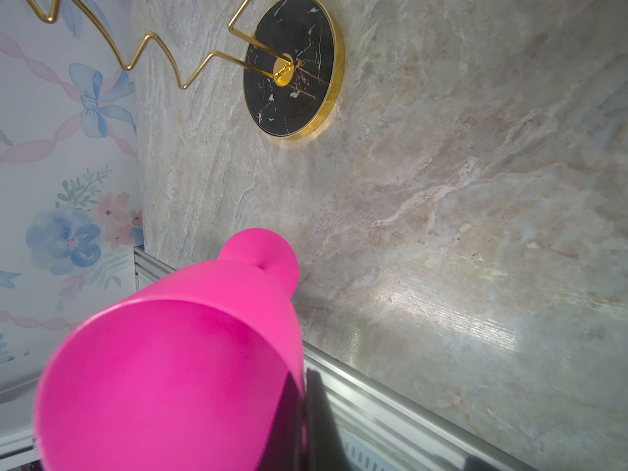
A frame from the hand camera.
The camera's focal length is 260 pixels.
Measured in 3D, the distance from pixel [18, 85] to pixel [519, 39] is 79.4 cm.
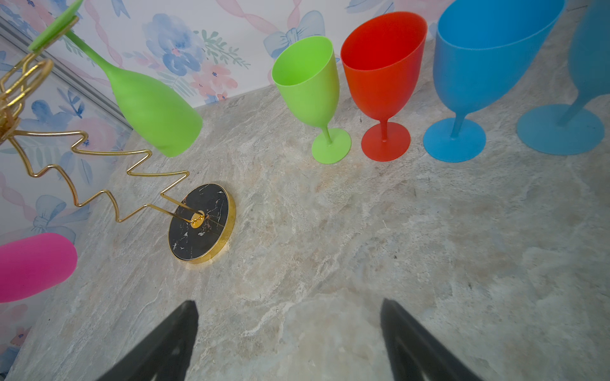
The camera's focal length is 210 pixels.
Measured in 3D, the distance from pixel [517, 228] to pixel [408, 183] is 12.2 cm.
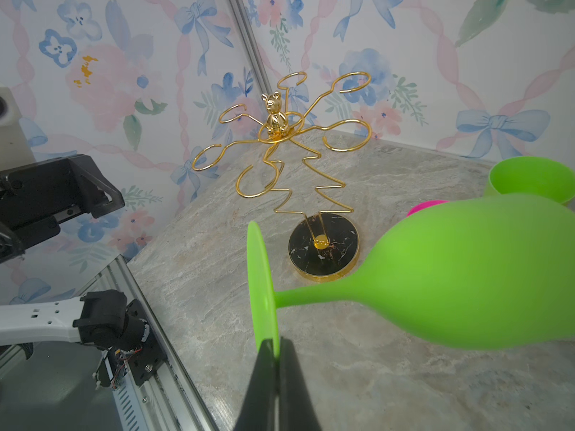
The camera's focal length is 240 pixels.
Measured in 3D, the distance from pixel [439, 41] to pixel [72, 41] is 76.4 cm.
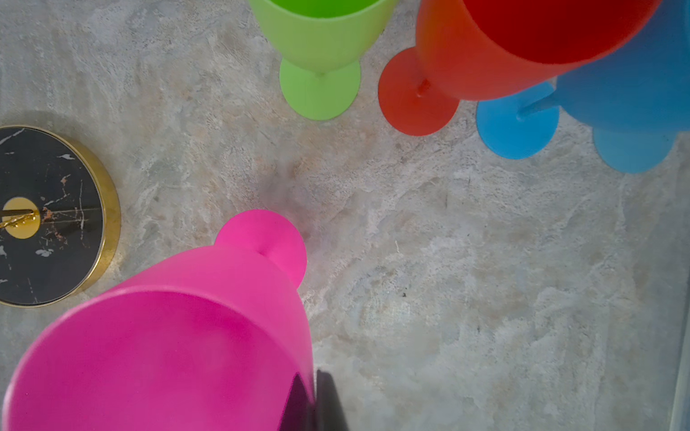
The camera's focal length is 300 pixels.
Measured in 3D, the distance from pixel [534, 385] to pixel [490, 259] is 12.6 cm.
